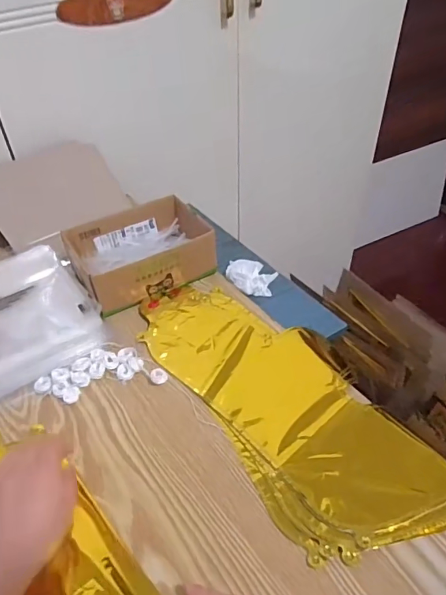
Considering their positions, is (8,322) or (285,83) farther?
(285,83)

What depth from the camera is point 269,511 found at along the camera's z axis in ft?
1.357

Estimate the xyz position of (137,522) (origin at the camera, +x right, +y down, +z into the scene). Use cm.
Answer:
(-8.0, 21.2, 40.9)

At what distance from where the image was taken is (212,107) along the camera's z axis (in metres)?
0.957

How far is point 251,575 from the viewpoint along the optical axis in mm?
374

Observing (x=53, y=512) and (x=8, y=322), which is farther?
(x=8, y=322)

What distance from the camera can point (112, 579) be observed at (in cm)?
36.6

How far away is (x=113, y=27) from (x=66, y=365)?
1.863 feet

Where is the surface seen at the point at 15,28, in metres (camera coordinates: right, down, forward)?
(-0.308, -0.392, 0.716)

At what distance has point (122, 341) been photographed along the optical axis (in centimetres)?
57.7

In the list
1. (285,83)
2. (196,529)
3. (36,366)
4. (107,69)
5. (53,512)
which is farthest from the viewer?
(285,83)

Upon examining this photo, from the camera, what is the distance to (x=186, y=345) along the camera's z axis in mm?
574

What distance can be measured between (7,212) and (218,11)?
51.6cm

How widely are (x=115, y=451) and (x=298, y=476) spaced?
0.623 feet

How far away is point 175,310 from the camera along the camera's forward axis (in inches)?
24.20

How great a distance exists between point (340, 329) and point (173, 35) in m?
0.590

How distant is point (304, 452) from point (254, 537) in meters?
0.099

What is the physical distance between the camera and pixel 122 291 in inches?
24.17

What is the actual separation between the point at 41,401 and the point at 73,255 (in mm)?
217

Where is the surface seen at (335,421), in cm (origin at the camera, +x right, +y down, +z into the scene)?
(11.9, 13.4, 48.1)

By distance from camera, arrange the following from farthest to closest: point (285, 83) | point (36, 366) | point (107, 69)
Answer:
1. point (285, 83)
2. point (107, 69)
3. point (36, 366)

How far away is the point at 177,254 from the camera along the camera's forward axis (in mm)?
632

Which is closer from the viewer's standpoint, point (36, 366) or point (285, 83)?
point (36, 366)
